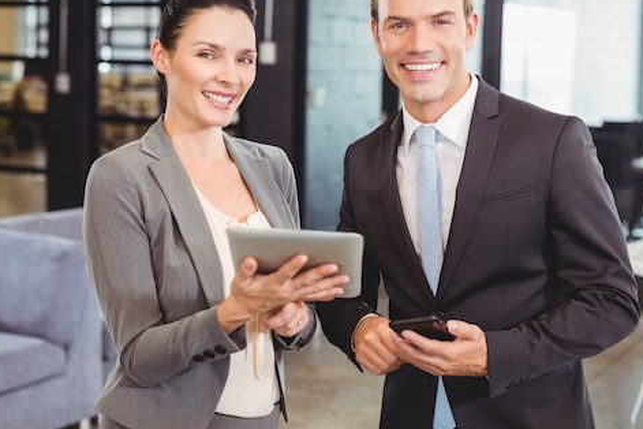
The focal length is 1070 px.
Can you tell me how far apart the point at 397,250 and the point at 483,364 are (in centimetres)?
26

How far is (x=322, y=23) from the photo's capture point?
6.68 m

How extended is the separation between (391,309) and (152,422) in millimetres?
465

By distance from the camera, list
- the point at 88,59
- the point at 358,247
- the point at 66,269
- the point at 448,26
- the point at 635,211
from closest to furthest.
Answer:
the point at 358,247
the point at 448,26
the point at 66,269
the point at 635,211
the point at 88,59

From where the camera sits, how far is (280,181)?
2.03m

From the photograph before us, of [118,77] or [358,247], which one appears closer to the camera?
[358,247]

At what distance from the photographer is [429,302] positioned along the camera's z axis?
1.78 meters

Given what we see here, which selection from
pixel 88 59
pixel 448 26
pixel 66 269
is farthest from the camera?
pixel 88 59

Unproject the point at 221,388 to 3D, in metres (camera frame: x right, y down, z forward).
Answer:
(-0.17, 0.30, 1.83)

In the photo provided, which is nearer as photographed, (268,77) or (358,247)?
(358,247)

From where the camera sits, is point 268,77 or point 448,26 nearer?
point 448,26

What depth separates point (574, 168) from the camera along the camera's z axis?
5.61ft

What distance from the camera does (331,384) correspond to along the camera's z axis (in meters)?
4.99

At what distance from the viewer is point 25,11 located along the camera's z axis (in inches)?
321

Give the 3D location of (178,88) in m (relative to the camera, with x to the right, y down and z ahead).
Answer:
(-0.25, -0.22, 1.85)

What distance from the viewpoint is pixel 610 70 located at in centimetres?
630

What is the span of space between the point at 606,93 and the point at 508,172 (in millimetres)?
4887

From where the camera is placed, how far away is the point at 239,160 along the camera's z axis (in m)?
1.94

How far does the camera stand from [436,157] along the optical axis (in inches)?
71.8

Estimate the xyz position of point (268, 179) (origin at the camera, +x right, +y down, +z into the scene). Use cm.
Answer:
(-10, -6, 199)

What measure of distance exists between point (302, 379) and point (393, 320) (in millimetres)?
3260

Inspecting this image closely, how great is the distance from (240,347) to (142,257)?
0.71 feet

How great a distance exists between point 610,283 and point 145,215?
0.76 meters
